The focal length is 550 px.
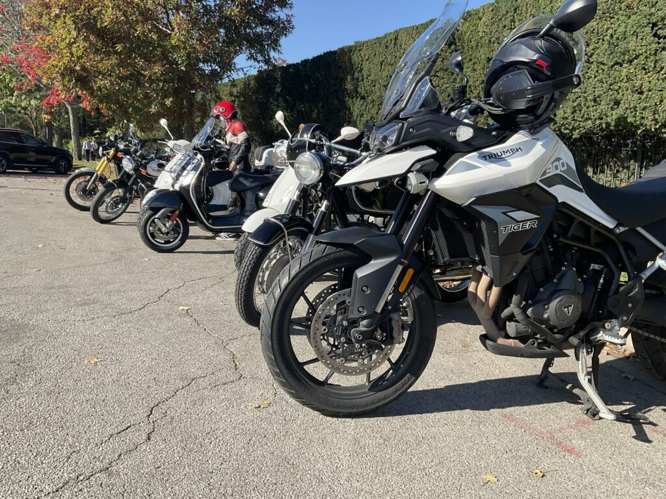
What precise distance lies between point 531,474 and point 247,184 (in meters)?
5.08

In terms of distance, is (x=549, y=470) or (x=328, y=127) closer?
(x=549, y=470)

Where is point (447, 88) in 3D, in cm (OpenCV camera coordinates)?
(217, -306, 1041)

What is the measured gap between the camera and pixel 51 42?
13.7 metres

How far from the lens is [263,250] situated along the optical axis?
153 inches

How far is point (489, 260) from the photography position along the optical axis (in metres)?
2.68

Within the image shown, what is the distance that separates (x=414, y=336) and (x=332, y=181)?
133 cm

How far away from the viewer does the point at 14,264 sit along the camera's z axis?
227 inches

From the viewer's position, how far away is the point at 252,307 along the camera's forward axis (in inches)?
155

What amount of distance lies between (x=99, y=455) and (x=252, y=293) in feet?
5.57

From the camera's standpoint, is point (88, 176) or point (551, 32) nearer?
point (551, 32)

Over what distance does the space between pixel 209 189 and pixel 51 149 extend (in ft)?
56.4

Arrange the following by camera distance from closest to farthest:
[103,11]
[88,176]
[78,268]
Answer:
[78,268] → [88,176] → [103,11]

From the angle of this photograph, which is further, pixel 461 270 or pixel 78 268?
pixel 78 268

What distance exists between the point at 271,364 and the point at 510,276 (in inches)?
48.8

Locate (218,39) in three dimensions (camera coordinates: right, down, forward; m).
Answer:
(-2.90, -5.30, 13.91)

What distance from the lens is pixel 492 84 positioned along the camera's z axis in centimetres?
282

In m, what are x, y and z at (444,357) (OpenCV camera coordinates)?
(0.76, 0.73, 3.74)

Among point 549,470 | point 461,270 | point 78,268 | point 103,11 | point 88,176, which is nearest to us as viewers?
point 549,470

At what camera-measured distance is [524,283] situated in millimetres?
2771

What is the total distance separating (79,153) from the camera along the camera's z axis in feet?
95.2

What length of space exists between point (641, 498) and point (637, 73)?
621 centimetres

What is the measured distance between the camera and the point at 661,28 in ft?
21.5
